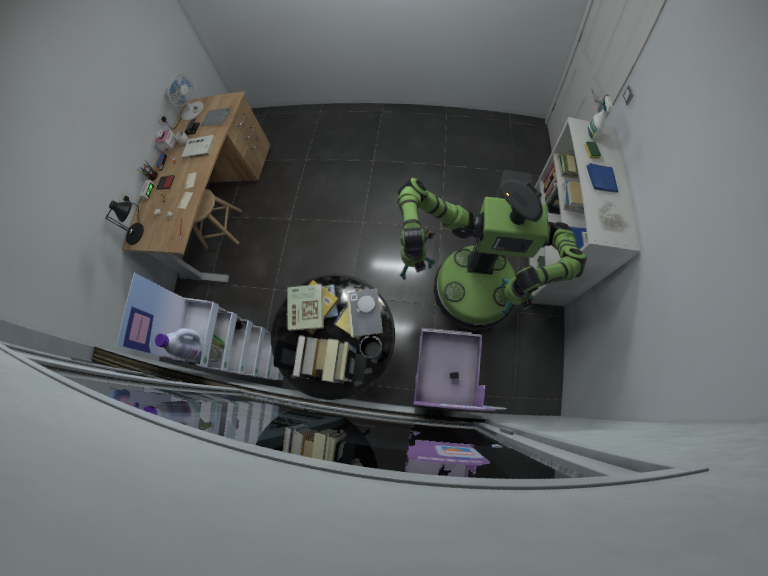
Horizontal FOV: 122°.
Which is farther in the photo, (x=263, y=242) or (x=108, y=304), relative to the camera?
(x=263, y=242)

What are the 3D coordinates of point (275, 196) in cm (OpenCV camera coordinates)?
(-92.6, -78.1, 290.6)

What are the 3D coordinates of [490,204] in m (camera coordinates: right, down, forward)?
(0.432, -0.339, 1.388)

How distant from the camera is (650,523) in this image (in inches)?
5.59

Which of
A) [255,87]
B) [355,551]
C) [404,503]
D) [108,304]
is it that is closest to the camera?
[355,551]

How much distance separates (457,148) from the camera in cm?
290.1

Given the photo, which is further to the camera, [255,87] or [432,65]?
[255,87]

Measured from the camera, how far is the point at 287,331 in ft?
5.967

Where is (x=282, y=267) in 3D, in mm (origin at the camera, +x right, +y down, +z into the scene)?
(-784, -158, 2699)

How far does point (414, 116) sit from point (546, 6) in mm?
1566

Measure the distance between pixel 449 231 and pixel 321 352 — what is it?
1519 millimetres

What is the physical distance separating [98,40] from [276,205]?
1.966 metres

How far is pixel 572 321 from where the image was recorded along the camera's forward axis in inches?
88.26

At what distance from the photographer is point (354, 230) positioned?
273.9cm

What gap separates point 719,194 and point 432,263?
1118 millimetres

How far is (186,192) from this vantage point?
6.999 feet

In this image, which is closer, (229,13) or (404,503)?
(404,503)

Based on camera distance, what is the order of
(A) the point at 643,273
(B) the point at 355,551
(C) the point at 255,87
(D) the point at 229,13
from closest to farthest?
1. (B) the point at 355,551
2. (A) the point at 643,273
3. (D) the point at 229,13
4. (C) the point at 255,87

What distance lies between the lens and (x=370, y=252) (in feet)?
8.769

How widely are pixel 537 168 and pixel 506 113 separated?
676 millimetres

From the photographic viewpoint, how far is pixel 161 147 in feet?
7.344

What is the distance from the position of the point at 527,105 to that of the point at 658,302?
7.768 ft

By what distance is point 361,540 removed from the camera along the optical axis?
0.144 meters
